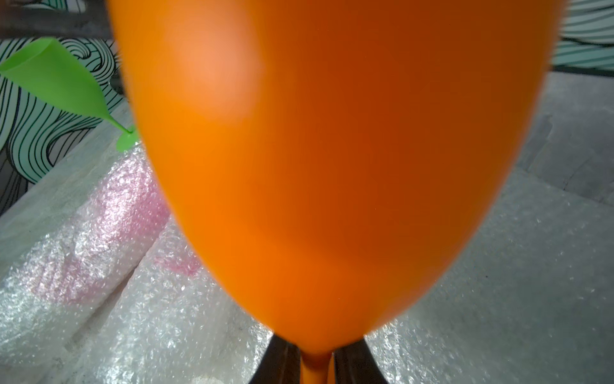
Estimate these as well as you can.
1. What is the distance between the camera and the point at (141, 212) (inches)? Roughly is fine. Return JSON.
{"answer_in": 10}
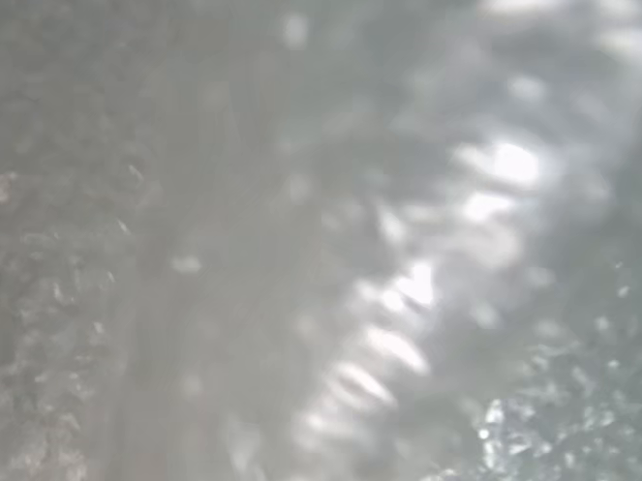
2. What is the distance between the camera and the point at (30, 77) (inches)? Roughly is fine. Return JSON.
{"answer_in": 5}
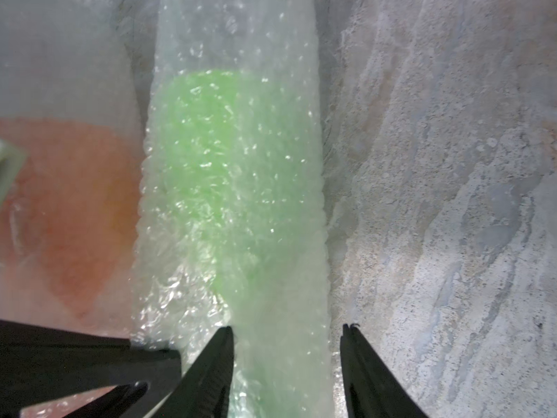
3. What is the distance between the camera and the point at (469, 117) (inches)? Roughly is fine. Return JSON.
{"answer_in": 6}
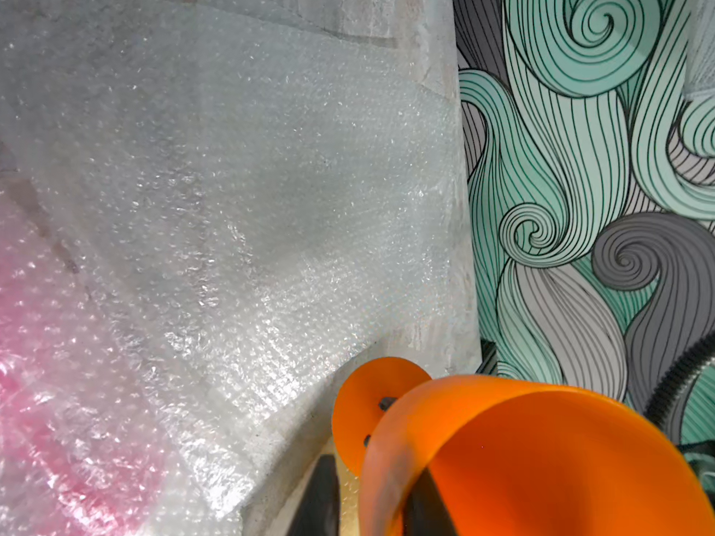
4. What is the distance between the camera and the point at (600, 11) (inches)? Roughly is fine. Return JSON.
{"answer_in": 19}
